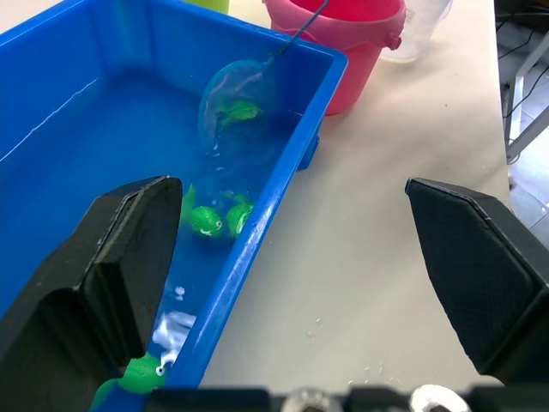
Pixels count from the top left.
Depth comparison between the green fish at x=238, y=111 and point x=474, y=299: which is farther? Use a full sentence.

When the green fish at x=238, y=111 and point x=474, y=299 are compared by camera distance, the farther is the green fish at x=238, y=111.

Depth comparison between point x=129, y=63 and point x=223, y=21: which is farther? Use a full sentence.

When point x=129, y=63 and point x=223, y=21 are compared by camera distance, the farther is point x=129, y=63.

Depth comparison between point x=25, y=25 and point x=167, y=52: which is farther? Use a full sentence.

When point x=25, y=25 and point x=167, y=52 are compared by camera distance, the farther is point x=167, y=52.

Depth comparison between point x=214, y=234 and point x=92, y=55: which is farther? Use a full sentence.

When point x=214, y=234 and point x=92, y=55 are compared by camera distance, the farther is point x=92, y=55.

